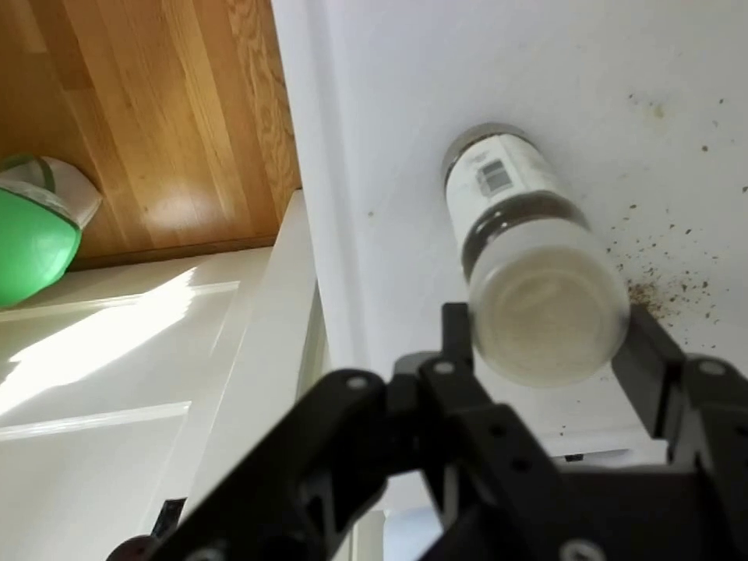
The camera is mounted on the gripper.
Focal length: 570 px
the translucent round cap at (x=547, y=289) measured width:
4.3 centimeters
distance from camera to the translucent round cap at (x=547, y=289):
15.8 centimeters
